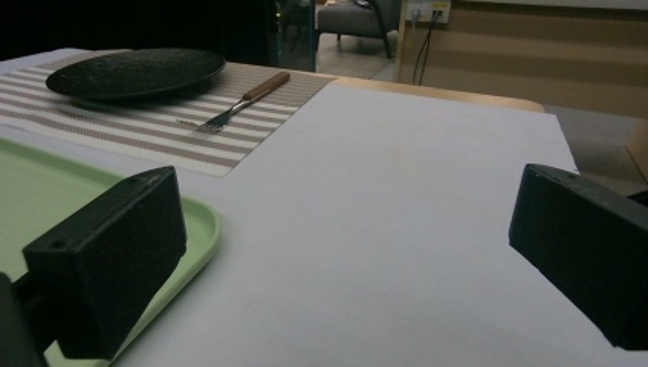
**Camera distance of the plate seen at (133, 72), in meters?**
Looks like 0.453 meters.

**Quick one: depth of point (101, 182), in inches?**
About 9.7 inches from the camera.

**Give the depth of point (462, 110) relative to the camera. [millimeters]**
The camera is 375 millimeters from point (462, 110).

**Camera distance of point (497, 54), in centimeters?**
The camera is 135.0 centimeters from point (497, 54).

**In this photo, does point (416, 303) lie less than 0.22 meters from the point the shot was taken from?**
Yes.

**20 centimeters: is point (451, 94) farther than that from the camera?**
Yes.

